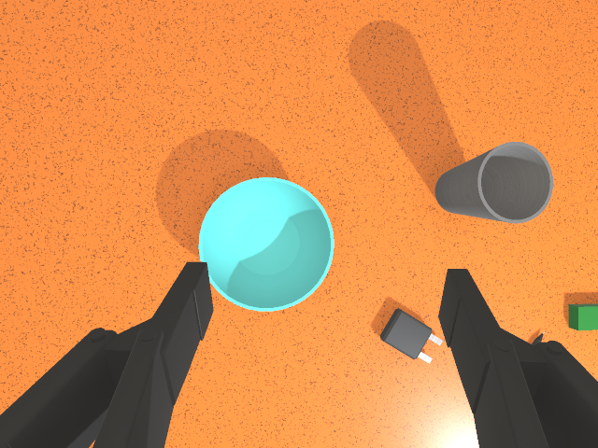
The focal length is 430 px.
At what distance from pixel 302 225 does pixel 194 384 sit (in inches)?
7.54

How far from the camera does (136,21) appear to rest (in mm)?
432

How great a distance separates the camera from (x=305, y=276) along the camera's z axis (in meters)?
0.427

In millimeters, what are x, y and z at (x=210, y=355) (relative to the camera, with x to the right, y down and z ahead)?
(-88, 132, 441)

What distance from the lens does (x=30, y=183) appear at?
1.393 feet

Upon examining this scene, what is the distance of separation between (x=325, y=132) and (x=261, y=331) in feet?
0.710

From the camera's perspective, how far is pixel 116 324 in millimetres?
433

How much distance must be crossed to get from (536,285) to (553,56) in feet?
0.851

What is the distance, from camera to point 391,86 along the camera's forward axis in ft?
1.496

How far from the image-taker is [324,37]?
0.449 metres

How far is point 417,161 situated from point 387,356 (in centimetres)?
21.2

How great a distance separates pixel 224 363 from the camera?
442 mm

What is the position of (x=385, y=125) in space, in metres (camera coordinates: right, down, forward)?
(0.093, -0.105, 0.456)

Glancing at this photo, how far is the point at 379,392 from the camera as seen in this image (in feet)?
1.501
